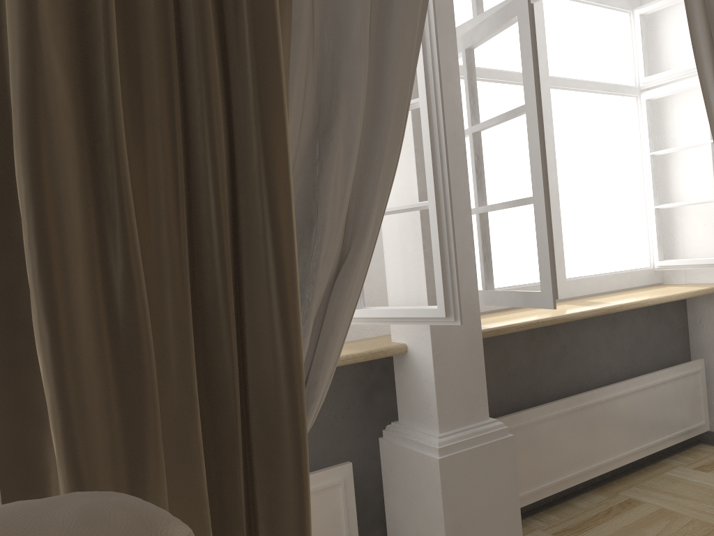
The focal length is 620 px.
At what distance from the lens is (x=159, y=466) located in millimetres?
899

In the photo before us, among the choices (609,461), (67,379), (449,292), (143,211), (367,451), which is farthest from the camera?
(609,461)

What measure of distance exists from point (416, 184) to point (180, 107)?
0.88m

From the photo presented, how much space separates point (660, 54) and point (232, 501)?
10.2 feet

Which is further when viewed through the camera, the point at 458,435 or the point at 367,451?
the point at 367,451

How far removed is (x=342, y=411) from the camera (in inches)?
80.7

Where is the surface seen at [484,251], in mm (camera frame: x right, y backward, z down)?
(433, -2094, -55)

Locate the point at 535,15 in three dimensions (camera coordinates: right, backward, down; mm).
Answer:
(804, -2780, -1136)

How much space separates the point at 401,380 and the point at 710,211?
6.57ft

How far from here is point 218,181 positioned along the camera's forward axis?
1.02 metres

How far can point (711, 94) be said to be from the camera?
1992 millimetres

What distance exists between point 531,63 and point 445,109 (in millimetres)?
272

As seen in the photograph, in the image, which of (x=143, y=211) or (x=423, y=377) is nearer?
(x=143, y=211)

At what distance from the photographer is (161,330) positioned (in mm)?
982

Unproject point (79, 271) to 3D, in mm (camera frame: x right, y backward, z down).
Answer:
(-384, -856, 5)

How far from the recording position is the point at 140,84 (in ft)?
3.21

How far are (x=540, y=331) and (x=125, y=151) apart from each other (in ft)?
6.66

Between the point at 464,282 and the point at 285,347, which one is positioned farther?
the point at 464,282

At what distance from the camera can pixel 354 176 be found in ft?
4.31

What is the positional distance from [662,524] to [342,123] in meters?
1.99

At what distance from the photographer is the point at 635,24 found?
3.16 meters

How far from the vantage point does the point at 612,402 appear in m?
2.62

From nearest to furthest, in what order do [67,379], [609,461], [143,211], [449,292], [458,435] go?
[67,379] < [143,211] < [449,292] < [458,435] < [609,461]
